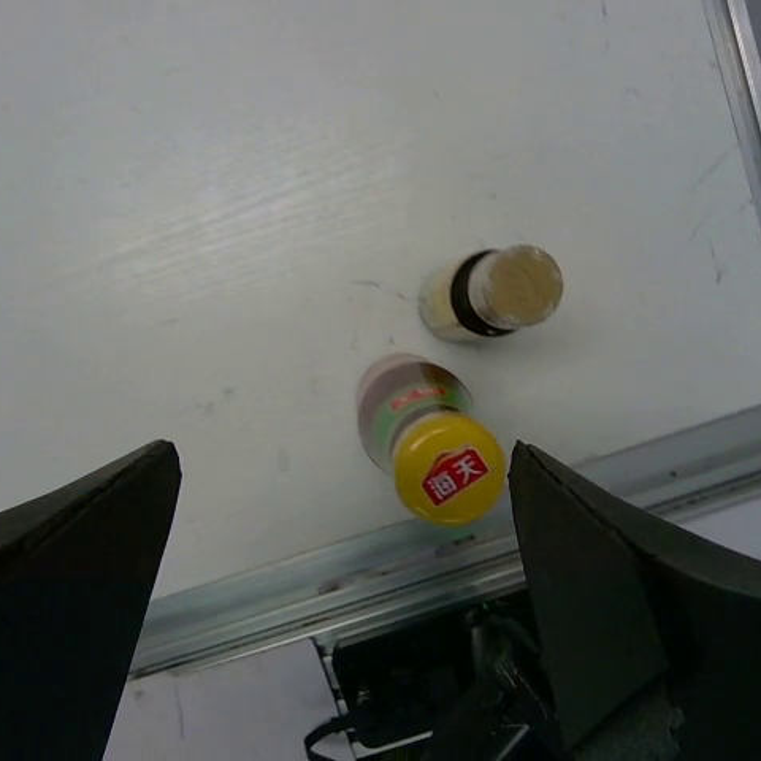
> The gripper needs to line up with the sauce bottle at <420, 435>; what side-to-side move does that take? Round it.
2 centimeters right, more or less.
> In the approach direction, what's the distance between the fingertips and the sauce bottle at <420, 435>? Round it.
Around 2 centimeters forward.
